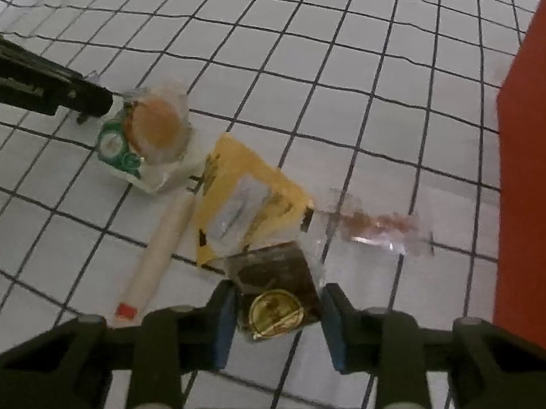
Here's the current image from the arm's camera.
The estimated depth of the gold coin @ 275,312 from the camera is 13.3 cm.
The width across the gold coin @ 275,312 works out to 1.8 cm.
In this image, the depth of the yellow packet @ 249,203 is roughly 19.3 cm.
